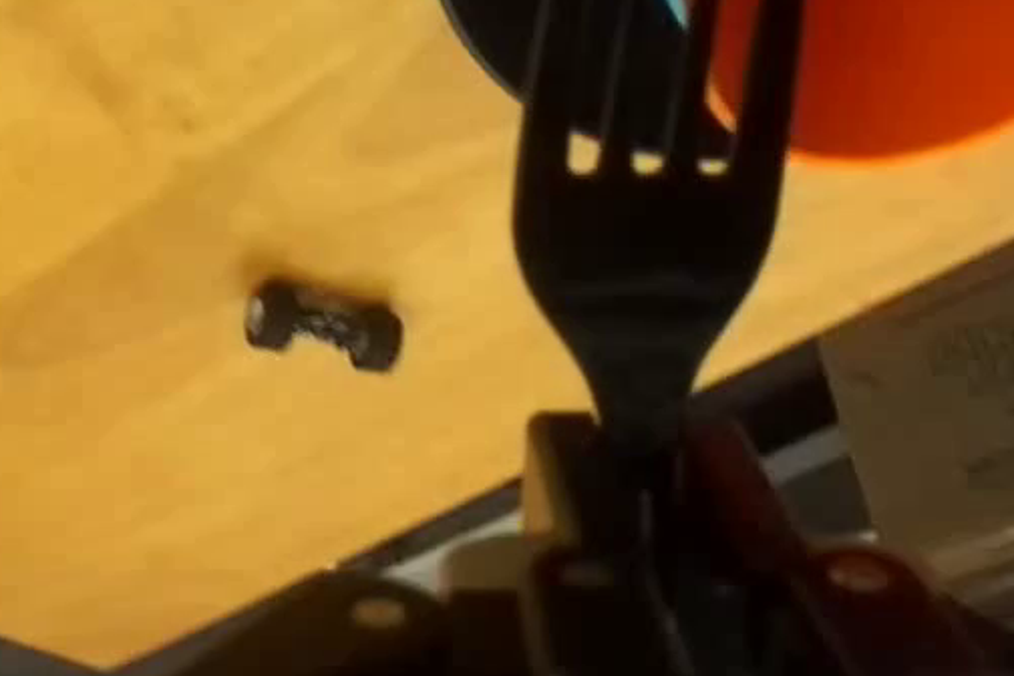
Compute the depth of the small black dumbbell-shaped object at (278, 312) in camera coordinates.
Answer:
18.3 inches.
